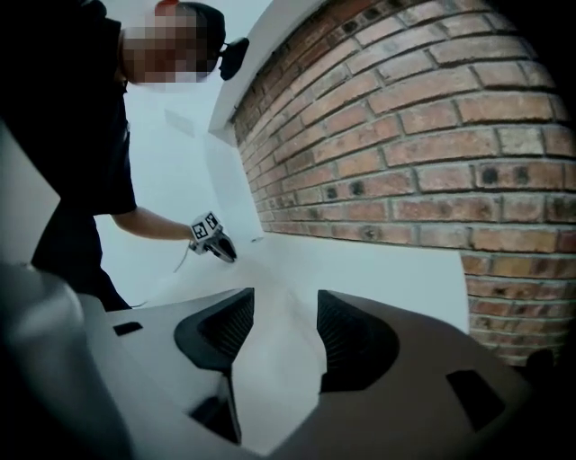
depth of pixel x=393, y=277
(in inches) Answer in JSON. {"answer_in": 7.7}
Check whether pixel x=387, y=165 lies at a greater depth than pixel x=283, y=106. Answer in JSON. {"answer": false}
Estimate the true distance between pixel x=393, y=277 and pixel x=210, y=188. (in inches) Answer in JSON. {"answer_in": 33.8}
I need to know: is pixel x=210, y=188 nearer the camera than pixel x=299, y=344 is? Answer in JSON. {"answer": false}
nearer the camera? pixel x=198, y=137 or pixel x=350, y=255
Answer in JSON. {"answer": "pixel x=350, y=255"}
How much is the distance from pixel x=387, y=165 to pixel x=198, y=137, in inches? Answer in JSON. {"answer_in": 35.9}
